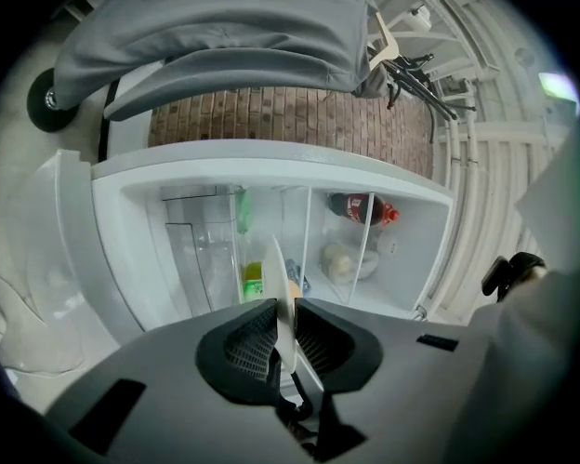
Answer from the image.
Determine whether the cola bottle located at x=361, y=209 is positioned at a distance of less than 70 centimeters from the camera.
yes

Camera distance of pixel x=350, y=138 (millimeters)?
approx. 735 millimeters

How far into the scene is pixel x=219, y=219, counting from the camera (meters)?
approx. 0.255 meters

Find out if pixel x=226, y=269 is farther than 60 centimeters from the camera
no

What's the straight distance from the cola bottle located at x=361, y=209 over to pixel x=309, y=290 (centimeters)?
approx. 35.1 centimeters

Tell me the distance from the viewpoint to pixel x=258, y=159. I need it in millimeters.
approx. 138 millimeters

